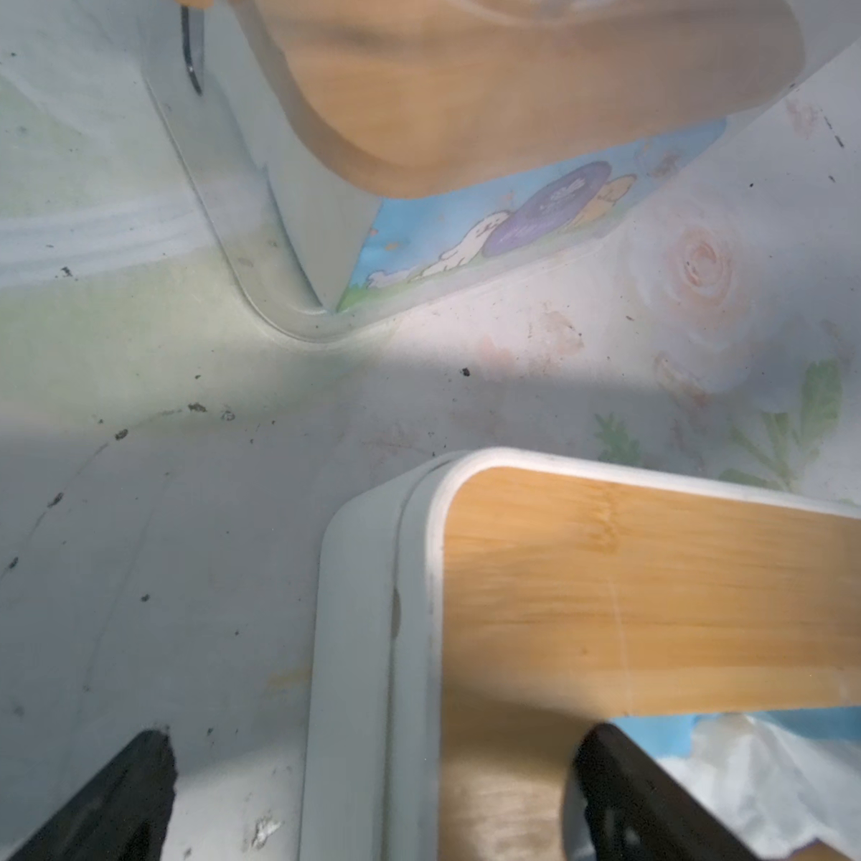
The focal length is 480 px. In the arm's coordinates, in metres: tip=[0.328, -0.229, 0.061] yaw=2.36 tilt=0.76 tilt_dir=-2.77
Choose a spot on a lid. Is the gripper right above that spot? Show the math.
Lid: pixel (432, 97)
Going straight down, the gripper lands at: (376, 734)
Error right in the image ~ 0.000 m
Error up in the image ~ 0.110 m
Image right, in the arm's axes = (cos(yaw), sin(yaw)) = (cos(2.36), sin(2.36)) = (-0.710, 0.704)
Image up, in the arm's axes = (-sin(yaw), cos(yaw)) = (-0.704, -0.710)
Move = error right * image right + error up * image up = 0.000 * (-0.710, 0.704) + 0.110 * (-0.704, -0.710) = (-0.077, -0.078) m
Target = tip + move = (0.328, -0.229) + (-0.077, -0.078) = (0.251, -0.307) m
Length of the move = sqrt((-0.077)**2 + (-0.078)**2) = 0.110 m
Lined up (within 0.02 m)? 0.110 >= 0.02, so no
